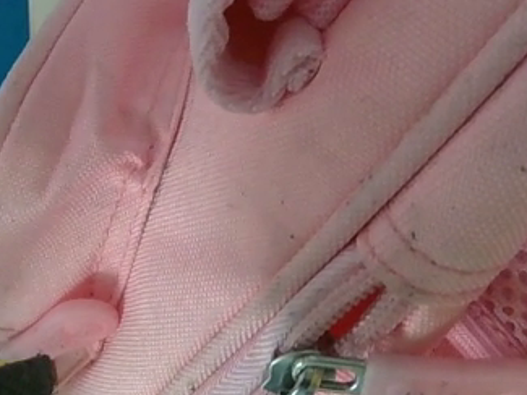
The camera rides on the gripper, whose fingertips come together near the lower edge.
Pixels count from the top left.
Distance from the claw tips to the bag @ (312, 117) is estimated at 4.1 cm.
